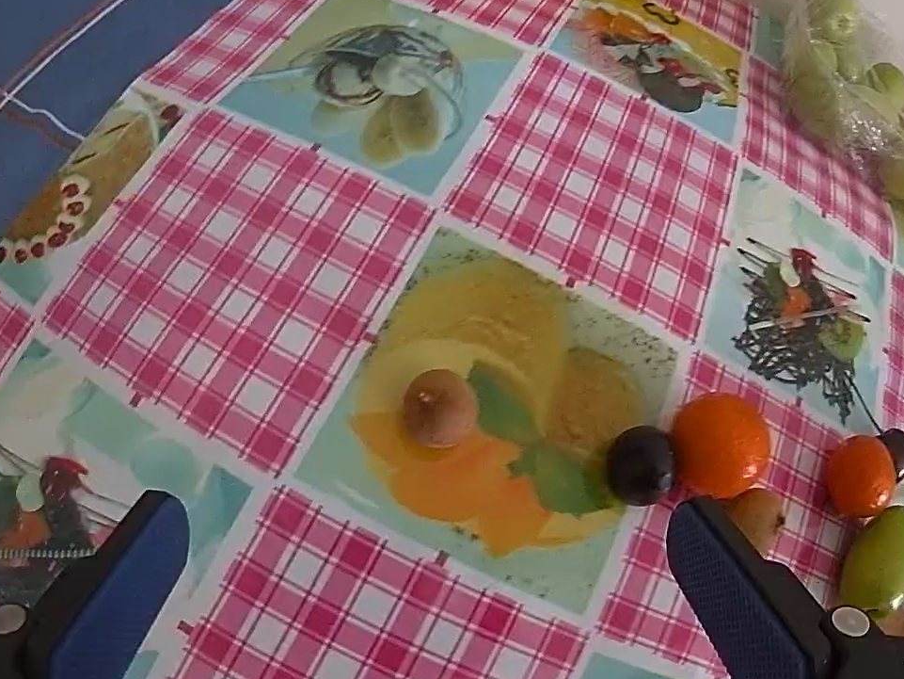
To move the view from the brown fruit at [436, 400] over to the green fruit at [880, 566], should the camera pan right or left?

right

When the green fruit at [880, 566] is pulled away from the brown fruit at [436, 400], which side of the green fruit at [880, 566] goes first, left or right?

right

